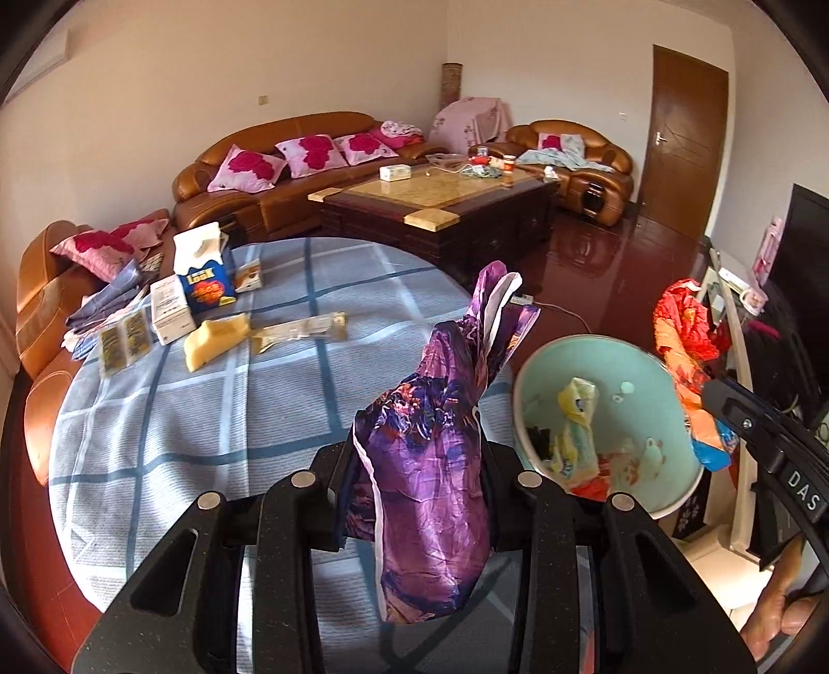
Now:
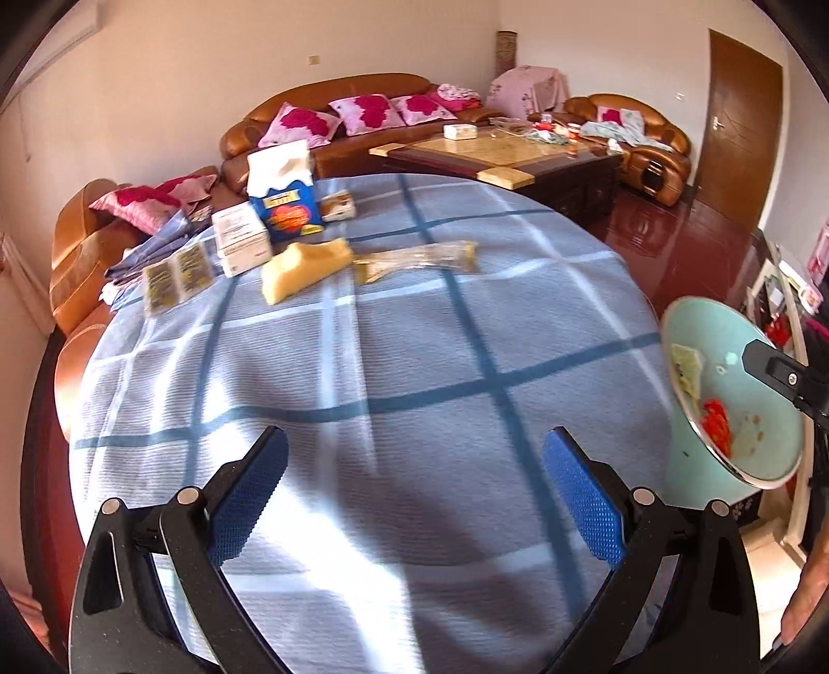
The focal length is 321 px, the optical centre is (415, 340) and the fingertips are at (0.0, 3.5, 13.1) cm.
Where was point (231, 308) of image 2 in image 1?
[163, 374]
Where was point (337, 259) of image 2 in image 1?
[237, 334]
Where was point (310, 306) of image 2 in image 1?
[218, 373]
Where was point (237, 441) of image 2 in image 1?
[165, 477]
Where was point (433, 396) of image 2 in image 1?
[292, 447]
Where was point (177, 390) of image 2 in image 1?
[126, 440]
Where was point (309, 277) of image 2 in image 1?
[217, 349]
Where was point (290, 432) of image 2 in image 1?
[198, 472]
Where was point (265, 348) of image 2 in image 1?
[185, 408]
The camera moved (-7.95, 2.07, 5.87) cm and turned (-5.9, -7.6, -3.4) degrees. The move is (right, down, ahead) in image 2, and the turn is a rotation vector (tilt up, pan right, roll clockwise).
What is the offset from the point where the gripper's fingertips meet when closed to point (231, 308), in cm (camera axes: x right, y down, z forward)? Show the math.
In image 1: (163, 374)
Lens distortion: too large to triangulate
Estimated depth ≈ 26.2 cm
Right of the camera ≈ -17.1 cm
Down from the camera ≈ -3.0 cm
From the fingertips = (right, down, depth) - fingertips = (-17.1, -3.0, 26.2) - (0.0, 3.5, 13.1) = (-17.1, -6.5, 13.1) cm
Between the fingers? no
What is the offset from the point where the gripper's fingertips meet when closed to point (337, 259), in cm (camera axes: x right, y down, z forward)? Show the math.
In image 1: (237, 334)
Lens distortion: too large to triangulate
Estimated depth ≈ 27.1 cm
Right of the camera ≈ -6.9 cm
Down from the camera ≈ -7.2 cm
From the fingertips = (right, down, depth) - fingertips = (-6.9, -7.2, 27.1) - (0.0, 3.5, 13.1) = (-6.9, -10.7, 14.0) cm
Between the fingers? no
